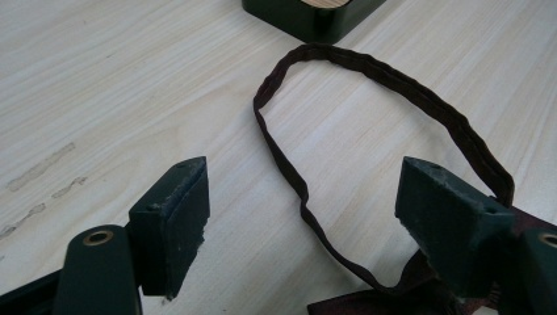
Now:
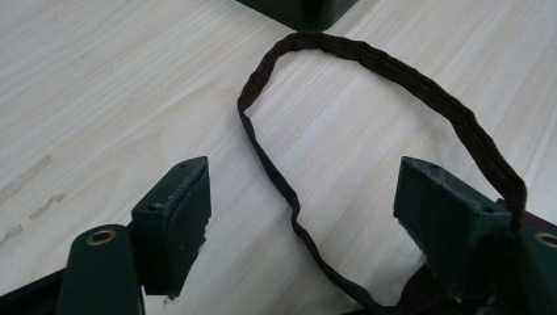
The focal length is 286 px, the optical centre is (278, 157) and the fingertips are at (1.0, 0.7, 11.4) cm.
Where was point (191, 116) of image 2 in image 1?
[208, 112]
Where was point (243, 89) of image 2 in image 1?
[259, 90]
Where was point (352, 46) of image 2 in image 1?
[358, 58]
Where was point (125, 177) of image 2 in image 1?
[144, 165]
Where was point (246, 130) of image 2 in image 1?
[260, 126]
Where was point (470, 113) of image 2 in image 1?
[464, 119]
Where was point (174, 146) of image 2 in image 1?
[191, 139]
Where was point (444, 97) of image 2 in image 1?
[440, 104]
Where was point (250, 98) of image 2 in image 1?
[264, 98]
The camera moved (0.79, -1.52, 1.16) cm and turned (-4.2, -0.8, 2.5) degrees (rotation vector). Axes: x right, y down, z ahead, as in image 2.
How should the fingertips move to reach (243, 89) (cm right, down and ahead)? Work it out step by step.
Same point in image 1: (259, 90)
Lens distortion: small
Corrected for the turn = (259, 90) rotated by (4.2, 0.8, -2.5) degrees = (259, 68)
Disparity in y = 68 − 89 = -21 px
Pixels from centre = 68 − 157 = -89 px
Depth = (focal length × move down − pixels from centre × move ahead) / disparity = (286 × (-1.52) − (-89) × 1.16) / (-21) = (-434.72 − (-103.24)) / (-21) = -331.48 / (-21) = 15.8 cm
Right of the camera = (x − centre x) × depth / focal length = (243 − 278) × 15.8 / 286 = -1.9 cm
Down from the camera = (y − centre y) × depth / focal length = (89 − 157) × 15.8 / 286 = -3.8 cm
From the fingertips = (right, down, depth) − fingertips = (-1.9, -3.8, 15.8) − (1.0, 0.7, 11.4) = (-2.9, -4.5, 4.4) cm
Would the fingertips close on that exact spot? no
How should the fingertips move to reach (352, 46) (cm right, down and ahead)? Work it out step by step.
Same point in image 1: (358, 58)
Lens distortion: small
Corrected for the turn = (358, 58) rotated by (4.2, 0.8, -2.5) degrees = (360, 30)
Disparity in y = 30 − 46 = -16 px
Pixels from centre = 30 − 157 = -127 px
Depth = (focal length × move down − pixels from centre × move ahead) / disparity = (286 × (-1.52) − (-127) × 1.16) / (-16) = (-434.72 − (-147.32)) / (-16) = -287.4 / (-16) = 18.0 cm
Right of the camera = (x − centre x) × depth / focal length = (352 − 278) × 18.0 / 286 = 4.7 cm
Down from the camera = (y − centre y) × depth / focal length = (46 − 157) × 18.0 / 286 = -7.0 cm
From the fingertips = (right, down, depth) − fingertips = (4.7, -7.0, 18.0) − (1.0, 0.7, 11.4) = (3.7, -7.7, 6.6) cm
Would the fingertips close on that exact spot? no
